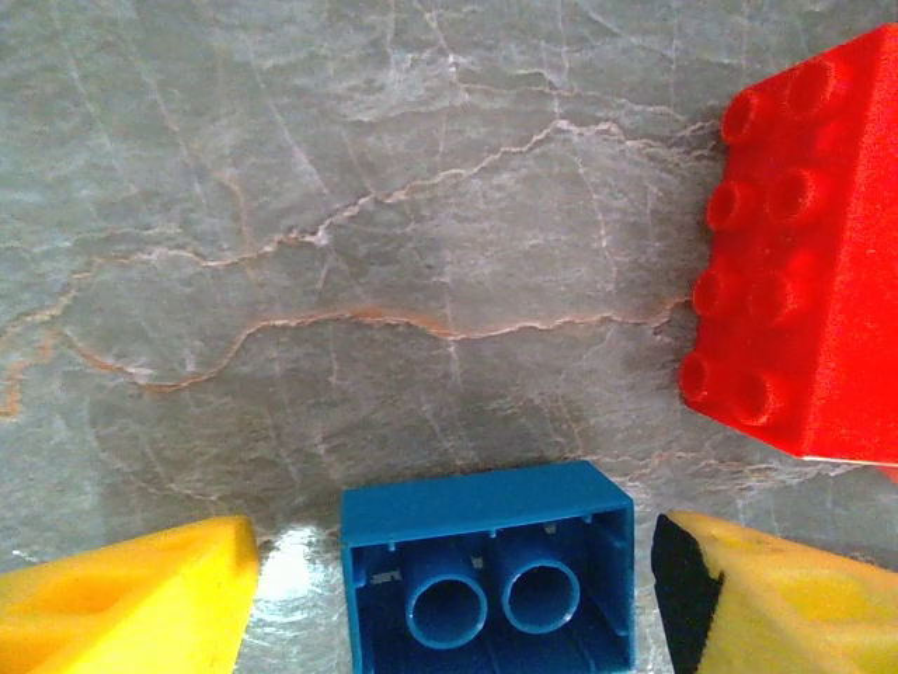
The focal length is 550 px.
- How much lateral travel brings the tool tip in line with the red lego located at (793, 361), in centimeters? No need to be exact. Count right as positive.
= 5
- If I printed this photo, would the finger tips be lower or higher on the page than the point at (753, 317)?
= lower
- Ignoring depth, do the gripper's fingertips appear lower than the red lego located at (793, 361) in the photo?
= yes
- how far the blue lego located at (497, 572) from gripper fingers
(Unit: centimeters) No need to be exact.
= 1
